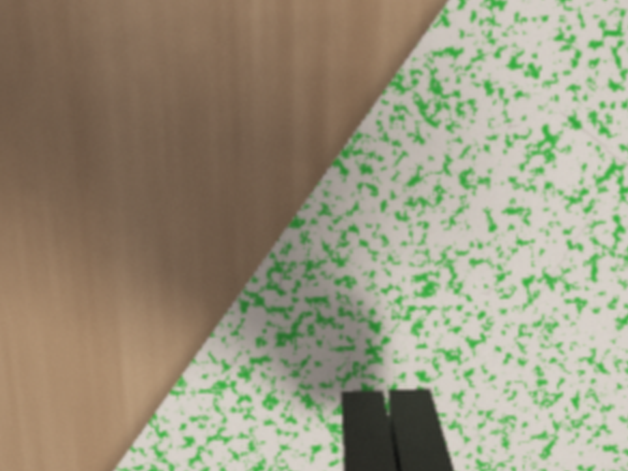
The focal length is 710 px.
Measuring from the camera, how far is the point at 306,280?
160 mm

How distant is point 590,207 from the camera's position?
15.3cm

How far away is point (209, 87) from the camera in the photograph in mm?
152

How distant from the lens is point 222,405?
0.555ft

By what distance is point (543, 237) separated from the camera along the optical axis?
0.155 m

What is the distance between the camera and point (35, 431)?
17.5 centimetres
